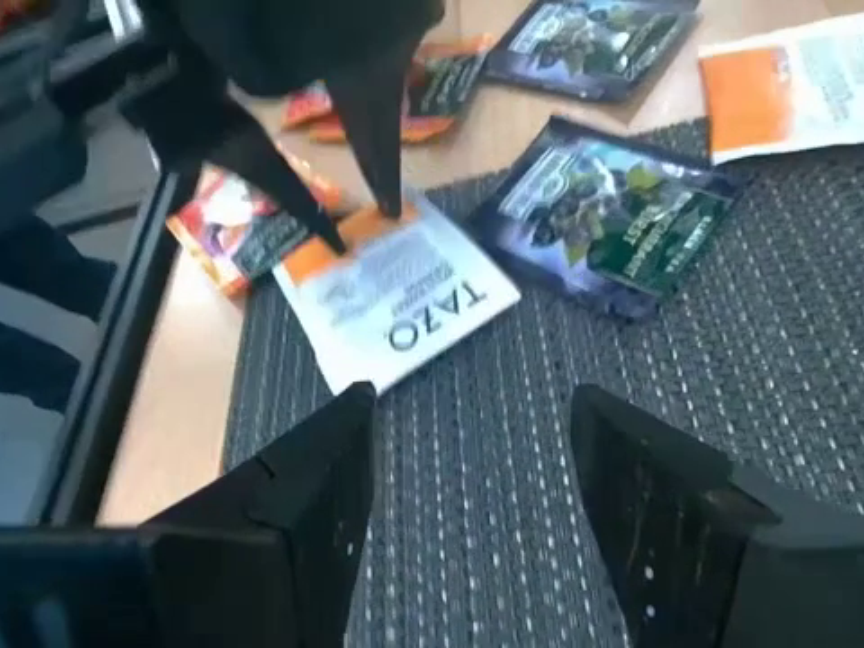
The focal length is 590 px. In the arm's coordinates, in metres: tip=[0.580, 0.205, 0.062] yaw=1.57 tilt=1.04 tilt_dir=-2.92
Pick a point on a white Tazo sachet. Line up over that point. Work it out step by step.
White Tazo sachet: pixel (398, 305)
Where the gripper would land: (543, 525)
Error right in the image ~ -0.041 m
Error up in the image ~ 0.080 m
Image right, in the arm's axes = (cos(yaw), sin(yaw)) = (cos(1.57), sin(1.57)) = (0.001, 1.000)
Image up, in the arm's axes = (-sin(yaw), cos(yaw)) = (-1.000, 0.001)
Move = error right * image right + error up * image up = -0.041 * (0.001, 1.000) + 0.080 * (-1.000, 0.001) = (-0.080, -0.041) m
New position = tip + move = (0.580, 0.205) + (-0.080, -0.041) = (0.500, 0.164) m
Length of the move = sqrt((-0.080)**2 + (-0.041)**2) = 0.090 m
Already lined up (within 0.02 m)? 0.090 >= 0.02, so no
